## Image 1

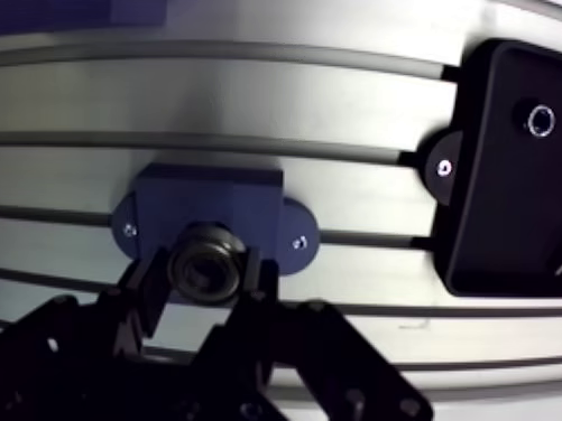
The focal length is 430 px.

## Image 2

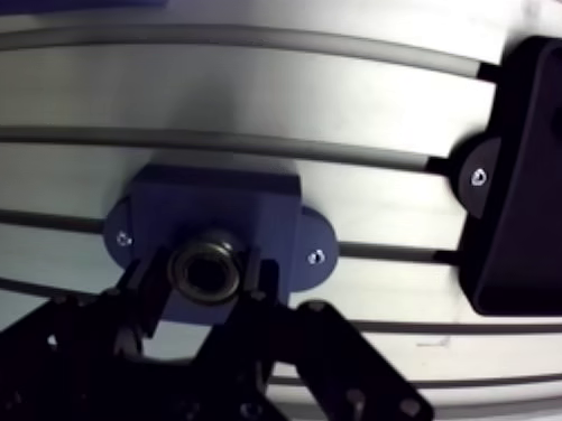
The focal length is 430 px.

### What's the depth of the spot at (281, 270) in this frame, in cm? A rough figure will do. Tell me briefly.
Estimated at 19 centimetres.

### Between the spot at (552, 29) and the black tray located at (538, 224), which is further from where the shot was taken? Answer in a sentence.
The black tray located at (538, 224) is deeper.

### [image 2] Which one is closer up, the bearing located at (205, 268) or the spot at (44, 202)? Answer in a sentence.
The bearing located at (205, 268) is in front.

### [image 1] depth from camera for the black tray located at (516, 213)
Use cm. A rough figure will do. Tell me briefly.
23 centimetres or so.

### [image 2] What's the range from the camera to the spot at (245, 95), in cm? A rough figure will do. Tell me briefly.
Around 19 centimetres.

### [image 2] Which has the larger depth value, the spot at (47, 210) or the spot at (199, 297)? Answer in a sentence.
It's the spot at (47, 210).

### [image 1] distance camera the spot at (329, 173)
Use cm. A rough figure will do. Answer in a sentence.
It's about 23 centimetres away.

